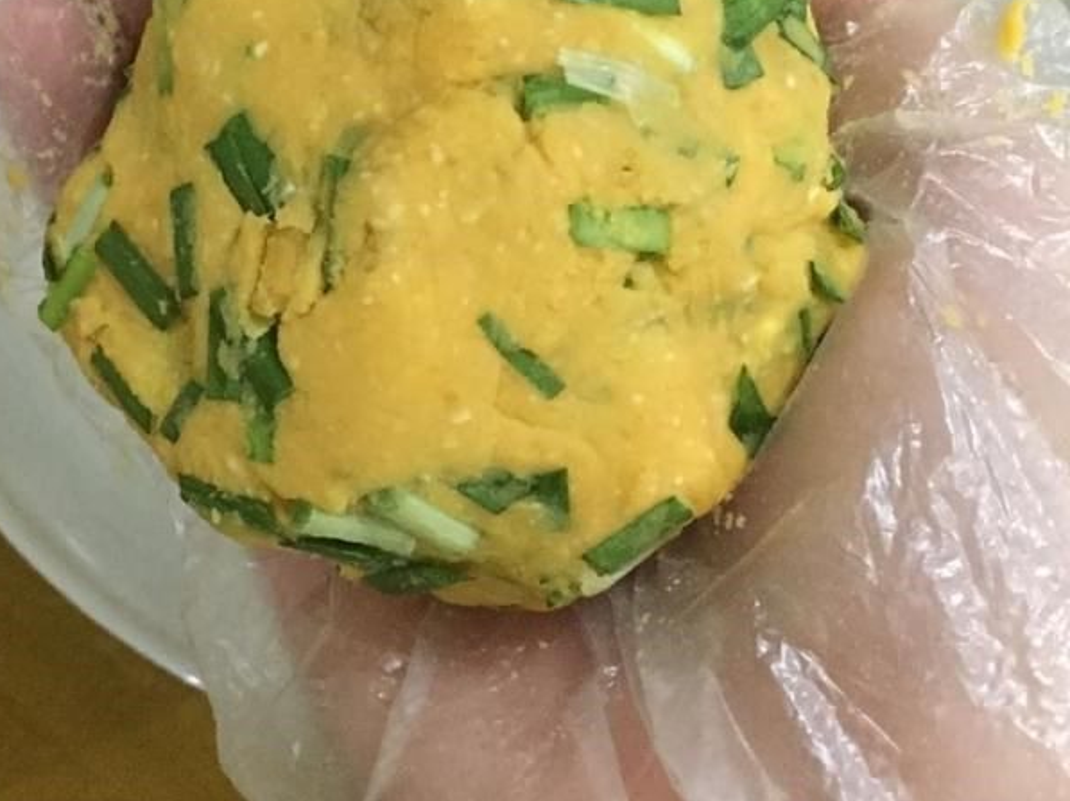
Estimate the real-world distance between the green onion piece located at (x=352, y=529) and the yellow dough located at (x=457, y=185). Give it in cm. No need to be exact. 4 cm.
What's the depth of the green onion piece located at (x=352, y=529) in this frame (cm)? No need to be exact. 28 cm.
What depth would a depth sensor at the camera report for the yellow dough (cm)? No need to be exact. 28 cm.
Measure how far point (x=1056, y=389) and point (x=626, y=602) are from each other. Give it in cm. No need to be exact. 6 cm.
What is the depth value of point (x=239, y=192) (cm)? No need to be exact. 29 cm.
